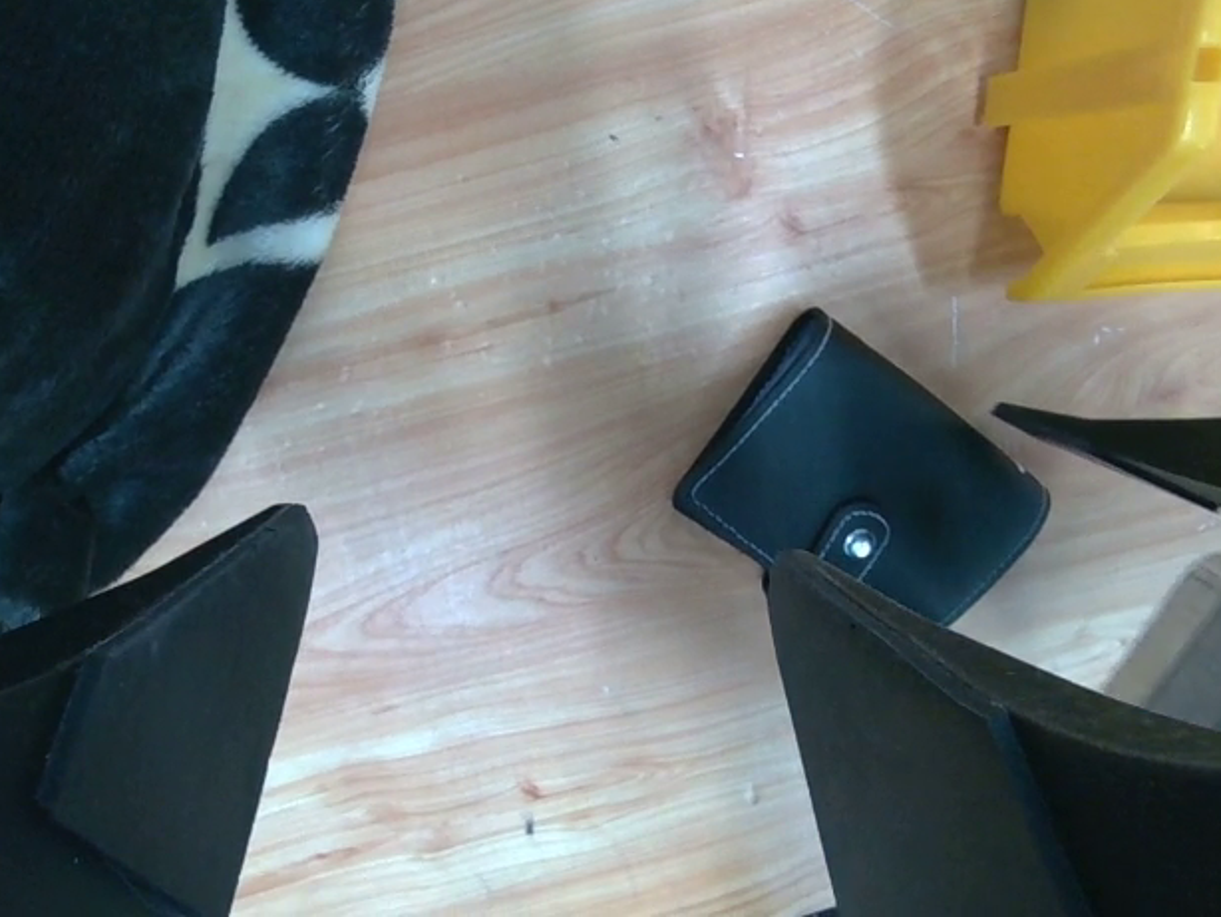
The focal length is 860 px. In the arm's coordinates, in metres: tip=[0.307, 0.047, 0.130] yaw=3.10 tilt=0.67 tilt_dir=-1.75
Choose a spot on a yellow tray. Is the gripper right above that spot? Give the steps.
Yellow tray: at (1120, 96)
Going straight down, the gripper lands at: (492, 426)
Gap right in the picture ≈ 0.146 m
Gap up in the picture ≈ 0.090 m
Picture right, in the arm's axes = (cos(yaw), sin(yaw)) = (cos(3.10), sin(3.10)) = (-0.999, 0.042)
Picture up, in the arm's axes = (-sin(yaw), cos(yaw)) = (-0.042, -0.999)
Move = gap right × picture right + gap up × picture up = 0.146 × (-0.999, 0.042) + 0.090 × (-0.042, -0.999) = (-0.150, -0.084) m
New position = tip + move = (0.307, 0.047) + (-0.150, -0.084) = (0.157, -0.037) m
Distance to move = √((-0.150)² + (-0.084)²) = 0.172 m
Lined up (within 0.02 m)? 0.172 ≥ 0.02, so no
